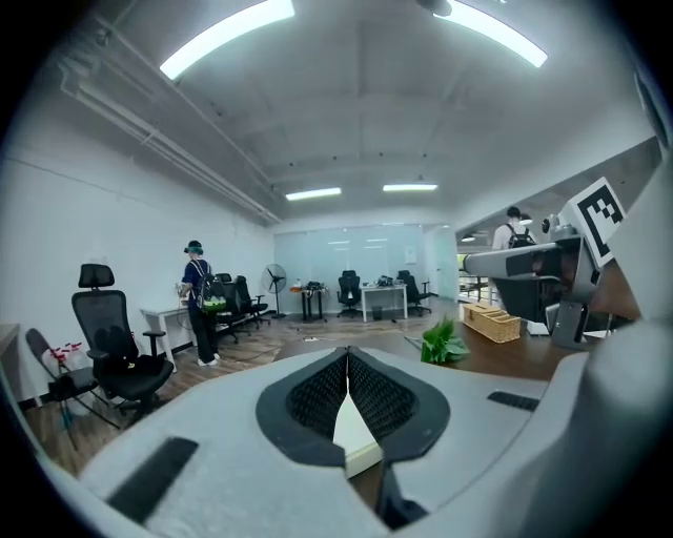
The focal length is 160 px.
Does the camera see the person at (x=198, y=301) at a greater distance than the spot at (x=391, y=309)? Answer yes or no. no
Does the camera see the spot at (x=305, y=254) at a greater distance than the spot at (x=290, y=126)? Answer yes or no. yes
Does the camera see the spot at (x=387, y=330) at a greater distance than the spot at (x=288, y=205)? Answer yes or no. no
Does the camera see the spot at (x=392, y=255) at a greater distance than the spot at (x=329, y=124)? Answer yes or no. yes
